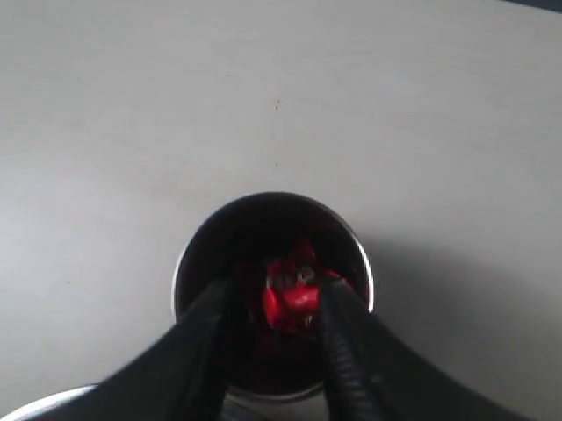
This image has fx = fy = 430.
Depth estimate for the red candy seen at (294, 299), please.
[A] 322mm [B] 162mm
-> B
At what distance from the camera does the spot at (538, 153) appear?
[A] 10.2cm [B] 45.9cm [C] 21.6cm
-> C
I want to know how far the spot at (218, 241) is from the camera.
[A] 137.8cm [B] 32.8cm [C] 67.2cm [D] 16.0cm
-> D
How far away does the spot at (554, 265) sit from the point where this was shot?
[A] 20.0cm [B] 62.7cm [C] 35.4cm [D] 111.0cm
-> A
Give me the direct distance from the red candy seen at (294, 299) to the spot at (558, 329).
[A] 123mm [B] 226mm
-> A
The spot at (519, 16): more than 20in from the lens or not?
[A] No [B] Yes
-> A
